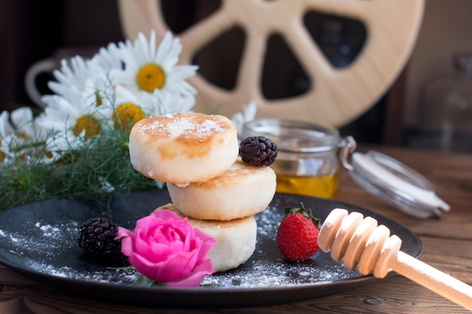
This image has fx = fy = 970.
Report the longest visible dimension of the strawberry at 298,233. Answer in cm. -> 3.4 cm.
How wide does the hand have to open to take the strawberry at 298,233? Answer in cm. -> 2.4 cm.
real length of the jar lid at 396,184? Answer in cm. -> 8.1 cm.
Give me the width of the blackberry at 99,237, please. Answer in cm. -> 2.1 cm.
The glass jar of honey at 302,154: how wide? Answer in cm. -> 7.6 cm.
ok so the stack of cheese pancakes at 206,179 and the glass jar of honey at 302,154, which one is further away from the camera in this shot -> The glass jar of honey.
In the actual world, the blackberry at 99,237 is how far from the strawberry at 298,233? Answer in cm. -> 11.5 cm.
